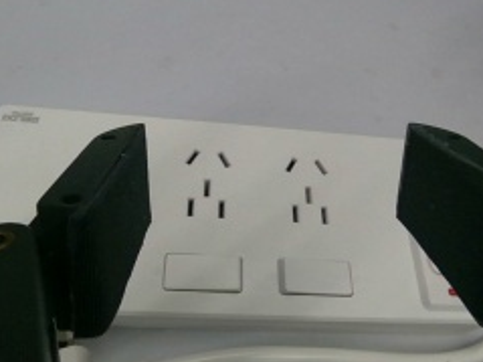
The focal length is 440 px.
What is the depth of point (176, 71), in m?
0.239
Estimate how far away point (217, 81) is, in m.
0.239
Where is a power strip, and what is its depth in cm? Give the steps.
Position in the image: (279, 247)
Edges: (211, 324), (228, 126)
Span in pixels = sqrt((228 - 211)^2 + (324 - 126)^2) = 199 px
Real span ≈ 8.3 cm
Distance = focal length * real span / span in pixels = 440 * 8.3 / 199 = 18.4 cm
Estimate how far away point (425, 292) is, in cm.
17.5
